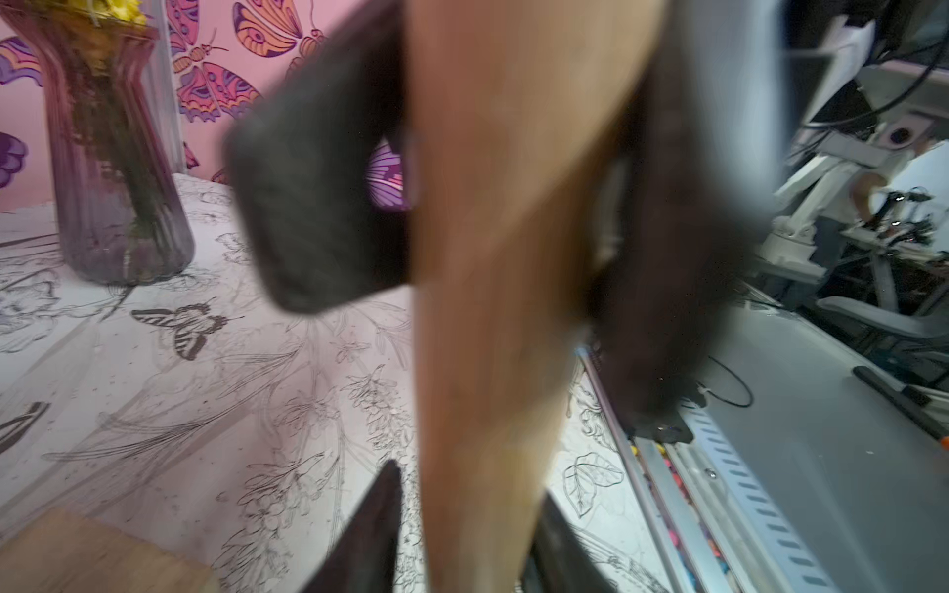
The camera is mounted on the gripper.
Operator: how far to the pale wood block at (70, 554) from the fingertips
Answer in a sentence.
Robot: Right now, the pale wood block at (70, 554) is 174 mm from the gripper tips.
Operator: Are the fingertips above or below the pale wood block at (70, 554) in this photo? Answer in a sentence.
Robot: In the photo, the fingertips are above the pale wood block at (70, 554).
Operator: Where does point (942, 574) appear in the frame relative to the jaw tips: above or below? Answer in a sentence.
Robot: Point (942, 574) appears below the jaw tips in the frame.
